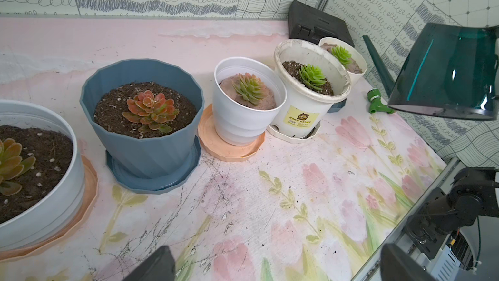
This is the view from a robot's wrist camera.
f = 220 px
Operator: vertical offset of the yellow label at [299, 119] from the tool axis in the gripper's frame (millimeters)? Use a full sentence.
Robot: The TCP, moving up or down in the gripper frame to center on the yellow label at [299, 119], needs to go 88 mm down.
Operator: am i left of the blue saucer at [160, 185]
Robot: no
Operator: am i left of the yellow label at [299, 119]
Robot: yes
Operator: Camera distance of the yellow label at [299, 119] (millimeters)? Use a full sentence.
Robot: The depth at the yellow label at [299, 119] is 444 mm.
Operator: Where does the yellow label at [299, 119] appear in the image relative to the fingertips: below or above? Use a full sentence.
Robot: In the image, the yellow label at [299, 119] is above the fingertips.
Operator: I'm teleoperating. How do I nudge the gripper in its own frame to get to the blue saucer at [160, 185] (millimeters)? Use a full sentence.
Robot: The hand-frame displacement from the fingertips to the blue saucer at [160, 185] is 182 mm left, 131 mm down and 205 mm forward.
